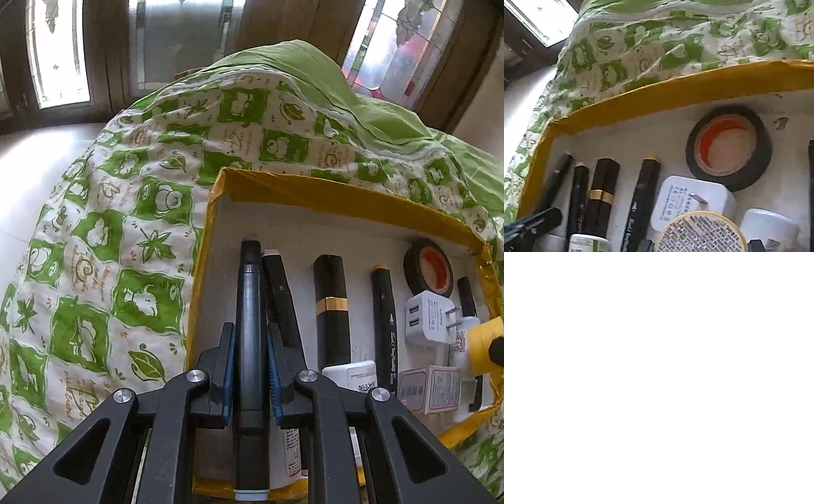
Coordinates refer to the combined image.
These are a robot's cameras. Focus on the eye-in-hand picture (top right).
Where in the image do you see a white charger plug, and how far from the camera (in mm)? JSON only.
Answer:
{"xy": [689, 203], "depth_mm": 170}

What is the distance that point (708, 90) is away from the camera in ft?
0.65

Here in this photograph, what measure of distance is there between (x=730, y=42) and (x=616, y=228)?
0.657 ft

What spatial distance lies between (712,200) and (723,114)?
0.223ft

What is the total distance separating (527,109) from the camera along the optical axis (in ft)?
5.97

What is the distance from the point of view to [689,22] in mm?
287

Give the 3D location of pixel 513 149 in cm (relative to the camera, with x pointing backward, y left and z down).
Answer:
(-163.8, 95.9, 11.2)

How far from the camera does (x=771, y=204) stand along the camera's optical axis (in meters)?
0.16

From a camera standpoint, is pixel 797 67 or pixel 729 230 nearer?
pixel 729 230

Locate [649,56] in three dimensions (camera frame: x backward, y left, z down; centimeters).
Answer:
(-28.7, 1.2, -7.3)

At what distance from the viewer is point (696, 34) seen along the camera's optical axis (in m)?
0.26

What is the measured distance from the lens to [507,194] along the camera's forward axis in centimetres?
33.5

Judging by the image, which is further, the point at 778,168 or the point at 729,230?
the point at 778,168

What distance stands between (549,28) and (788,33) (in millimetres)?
1800

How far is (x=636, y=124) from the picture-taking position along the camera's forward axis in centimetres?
25.4

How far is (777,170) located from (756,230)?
5.3 centimetres

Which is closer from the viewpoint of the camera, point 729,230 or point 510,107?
point 729,230

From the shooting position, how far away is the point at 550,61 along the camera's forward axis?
198.2 centimetres
